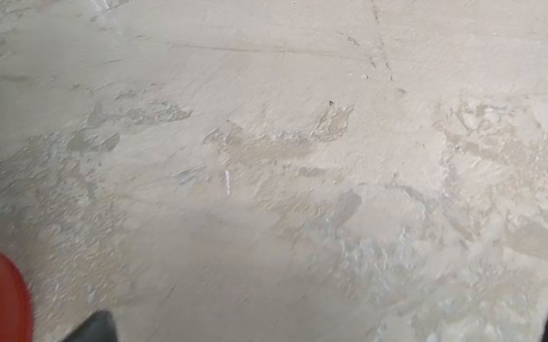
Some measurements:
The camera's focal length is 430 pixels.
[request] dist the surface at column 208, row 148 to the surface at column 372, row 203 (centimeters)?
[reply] 8.1
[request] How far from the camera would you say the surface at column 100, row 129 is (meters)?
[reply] 0.228
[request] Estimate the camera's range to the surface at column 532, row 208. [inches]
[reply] 7.0
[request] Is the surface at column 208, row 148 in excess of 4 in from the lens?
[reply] Yes
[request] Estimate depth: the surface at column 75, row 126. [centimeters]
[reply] 23.2
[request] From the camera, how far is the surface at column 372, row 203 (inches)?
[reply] 7.5
